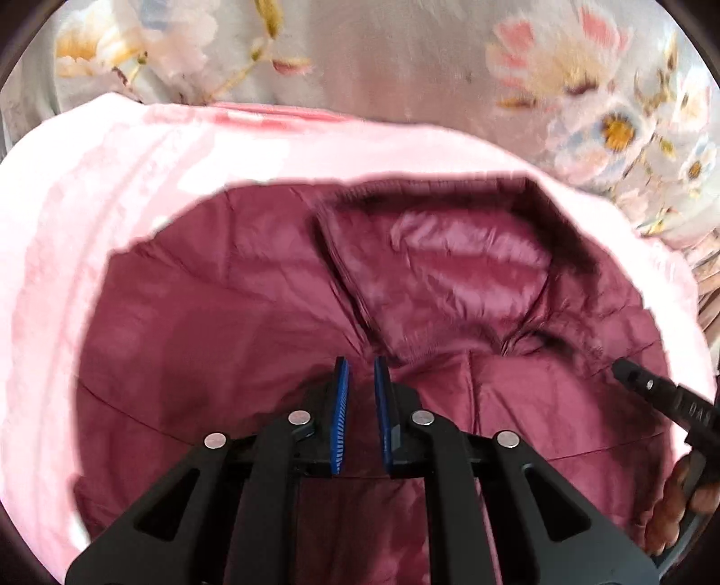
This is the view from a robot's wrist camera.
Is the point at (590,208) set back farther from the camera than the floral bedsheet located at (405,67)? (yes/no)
yes
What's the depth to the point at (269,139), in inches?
9.7
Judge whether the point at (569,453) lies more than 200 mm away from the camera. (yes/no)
no
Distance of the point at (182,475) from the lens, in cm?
4.8
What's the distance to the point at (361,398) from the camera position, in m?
0.117
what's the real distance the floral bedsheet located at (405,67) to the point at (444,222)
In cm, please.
17.9
